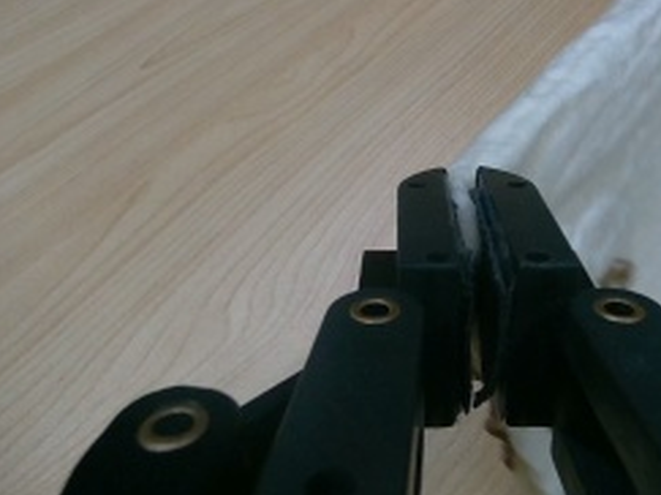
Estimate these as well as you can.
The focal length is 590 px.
Looking at this photo, what's the depth of the surface at (1, 6)? A rough figure will do.
Around 0.34 metres.
distance camera the surface at (548, 47)
A rough figure will do.
Around 0.26 metres.
Find the distance between the surface at (6, 69) and the camera. A rough figure will do.
Around 0.31 metres.
The surface at (436, 246) is how far from the camera? A rough figure will do.
Around 0.08 metres.
How far is the surface at (14, 354) to the surface at (401, 357)? A rough figure will do.
Around 0.20 metres.
From where this photo was taken, how far away is the surface at (401, 357)? A rough figure will do.
Around 0.07 metres.
which one closer to camera, the surface at (482, 240) or the surface at (14, 354)?
The surface at (482, 240).
